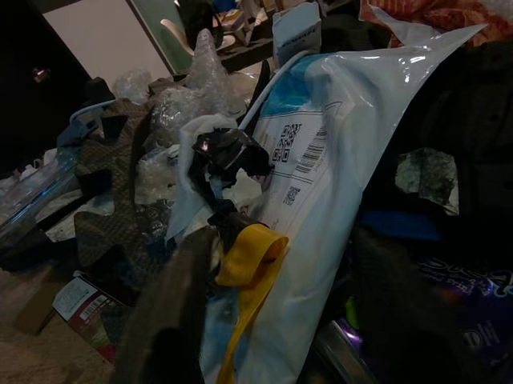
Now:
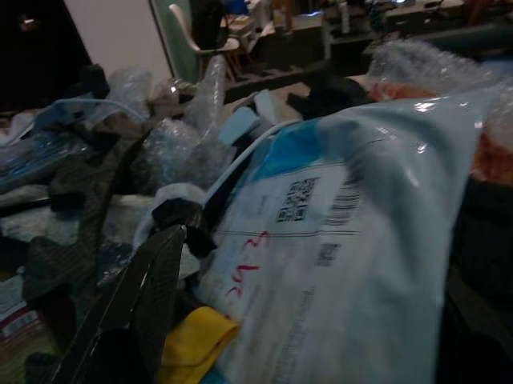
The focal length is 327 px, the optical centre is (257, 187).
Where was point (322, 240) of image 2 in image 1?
moved
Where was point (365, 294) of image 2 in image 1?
moved
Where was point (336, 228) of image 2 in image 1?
moved
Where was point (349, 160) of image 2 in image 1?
moved
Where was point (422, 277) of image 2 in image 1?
moved
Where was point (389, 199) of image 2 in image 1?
moved
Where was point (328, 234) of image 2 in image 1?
moved
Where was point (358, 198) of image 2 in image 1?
moved
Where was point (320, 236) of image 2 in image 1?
moved
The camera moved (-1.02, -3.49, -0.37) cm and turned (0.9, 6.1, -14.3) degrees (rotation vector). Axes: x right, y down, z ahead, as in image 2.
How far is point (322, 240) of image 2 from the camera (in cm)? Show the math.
In image 1: it moved, so can't triangulate
Depth by eye: about 9.8 cm
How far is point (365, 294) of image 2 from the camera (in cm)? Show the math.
In image 1: it moved, so can't triangulate
Depth by eye: about 7.6 cm
